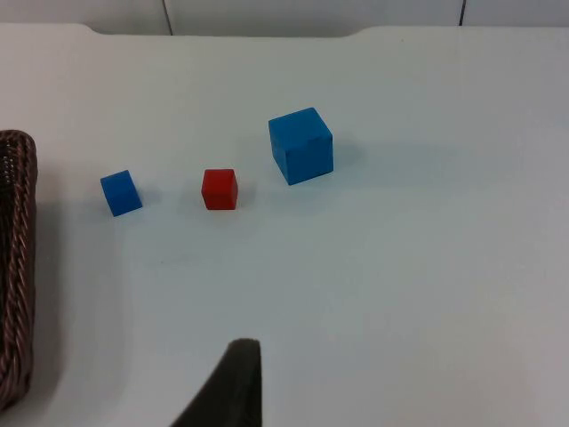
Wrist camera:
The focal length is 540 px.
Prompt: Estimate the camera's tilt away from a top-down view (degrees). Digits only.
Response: 42

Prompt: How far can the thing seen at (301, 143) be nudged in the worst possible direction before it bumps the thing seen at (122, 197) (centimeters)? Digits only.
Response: 13.8

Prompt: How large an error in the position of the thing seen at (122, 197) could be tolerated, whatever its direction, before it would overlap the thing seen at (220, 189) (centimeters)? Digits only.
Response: 6.5

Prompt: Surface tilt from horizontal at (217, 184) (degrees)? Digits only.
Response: 6

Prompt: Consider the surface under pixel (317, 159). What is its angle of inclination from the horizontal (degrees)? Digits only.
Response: 90

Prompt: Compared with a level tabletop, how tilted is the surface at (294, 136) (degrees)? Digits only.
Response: 0

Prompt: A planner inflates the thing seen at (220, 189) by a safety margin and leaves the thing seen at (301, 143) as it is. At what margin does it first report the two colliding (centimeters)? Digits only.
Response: 4.5

